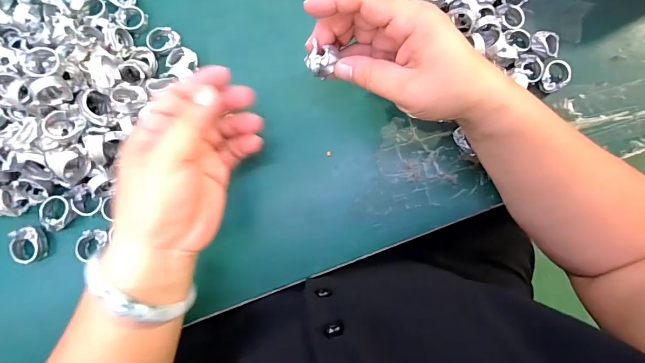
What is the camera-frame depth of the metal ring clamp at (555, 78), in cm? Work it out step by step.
Opposite edges: (553, 59), (553, 92)
True span parallel to the image plane ≈ 3.0 cm
Apparent span = 92 − 59 = 33 px
Focal length ≈ 350 px
Depth = focal length × true span ÷ apparent span = 350 × 3.0 ÷ 33 = 31.8 cm
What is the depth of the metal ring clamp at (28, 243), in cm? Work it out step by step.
Opposite edges: (8, 245), (48, 245)
True span parallel to the image plane ≈ 3.4 cm
Apparent span = 48 − 8 = 40 px
Depth = focal length × true span ÷ apparent span = 350 × 3.4 ÷ 40 = 29.8 cm
